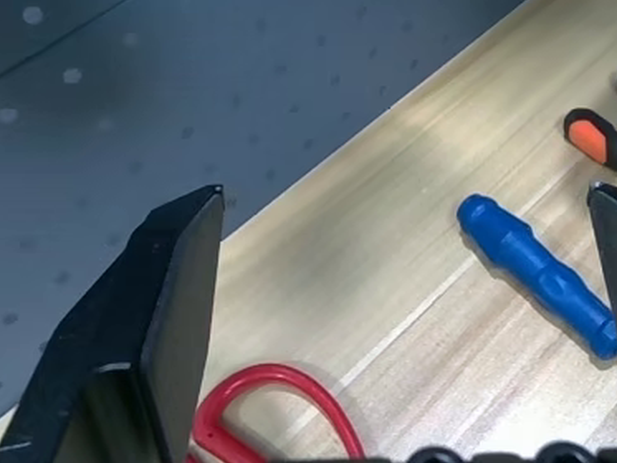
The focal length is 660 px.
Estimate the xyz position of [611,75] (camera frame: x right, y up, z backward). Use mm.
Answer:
(167, 86, -338)

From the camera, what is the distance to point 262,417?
26.8 cm

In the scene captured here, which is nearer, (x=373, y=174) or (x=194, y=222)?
(x=194, y=222)

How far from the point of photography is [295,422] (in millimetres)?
264

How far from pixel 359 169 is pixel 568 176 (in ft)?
0.345

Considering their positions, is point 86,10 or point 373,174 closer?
point 86,10

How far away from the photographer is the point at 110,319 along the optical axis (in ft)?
0.297

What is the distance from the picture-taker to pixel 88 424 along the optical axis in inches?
3.23

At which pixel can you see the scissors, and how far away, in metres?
(258, 404), 0.272 metres

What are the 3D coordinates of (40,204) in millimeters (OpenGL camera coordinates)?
(-96, 10, -249)

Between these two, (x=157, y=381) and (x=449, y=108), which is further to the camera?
(x=449, y=108)

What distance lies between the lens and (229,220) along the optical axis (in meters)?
0.321

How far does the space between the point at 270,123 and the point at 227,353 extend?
0.105 metres

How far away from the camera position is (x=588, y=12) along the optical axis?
0.376 metres

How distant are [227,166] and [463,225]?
0.110 m

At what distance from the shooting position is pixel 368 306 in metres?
0.289

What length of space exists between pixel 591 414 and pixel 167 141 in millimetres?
197

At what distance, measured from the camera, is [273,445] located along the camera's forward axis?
0.261 meters
